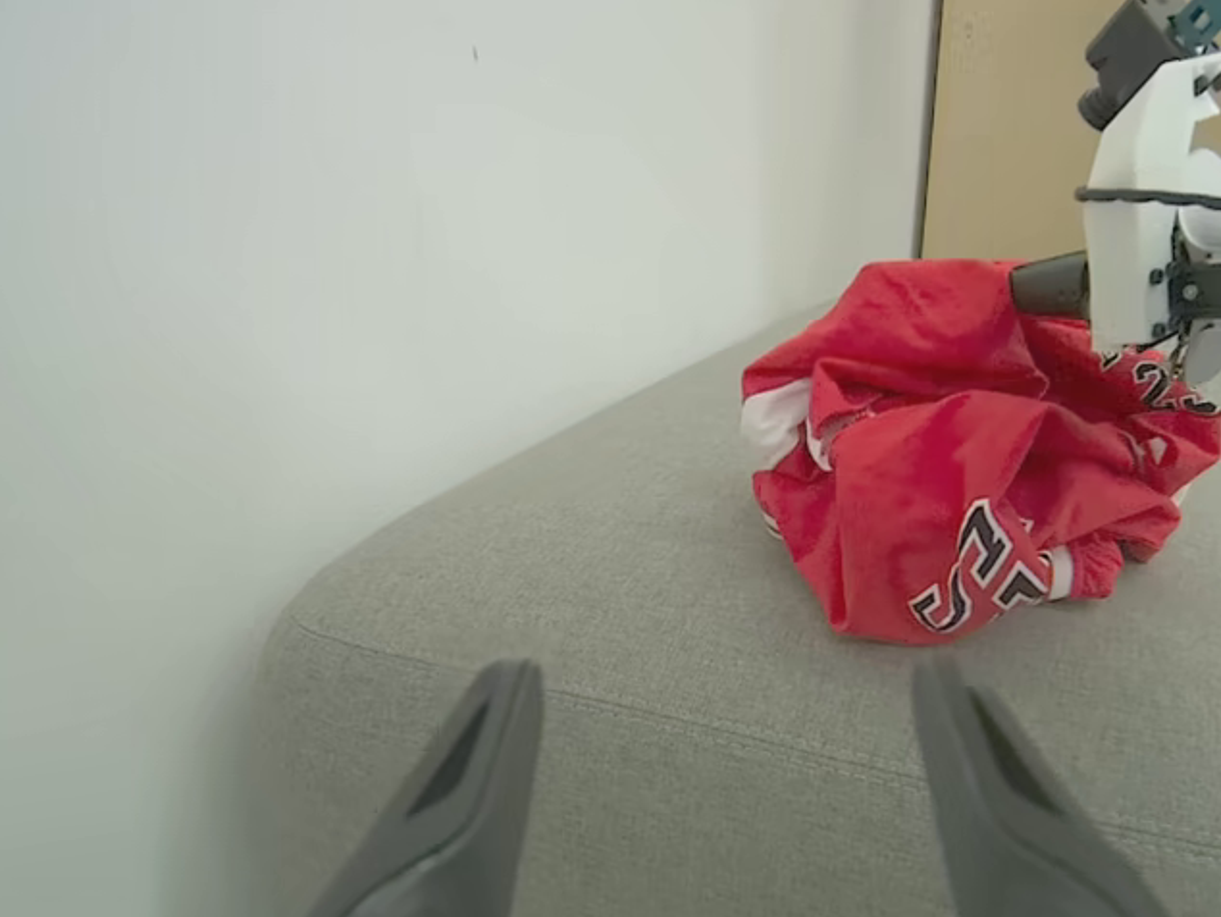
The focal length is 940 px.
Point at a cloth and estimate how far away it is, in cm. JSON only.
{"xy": [983, 459], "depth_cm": 36.1}
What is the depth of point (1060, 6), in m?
1.63
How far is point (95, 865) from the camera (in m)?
0.48
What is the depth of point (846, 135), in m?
1.32
